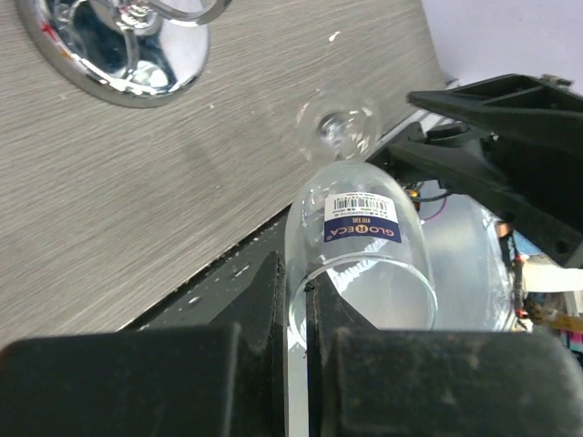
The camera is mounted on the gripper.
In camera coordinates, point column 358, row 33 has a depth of 21.8 in.
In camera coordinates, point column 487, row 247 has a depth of 32.8 in.
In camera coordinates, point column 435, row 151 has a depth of 9.7 in.
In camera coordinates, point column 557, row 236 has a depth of 7.9 in.
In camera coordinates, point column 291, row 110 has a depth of 18.0 in.
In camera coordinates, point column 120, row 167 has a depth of 12.8 in.
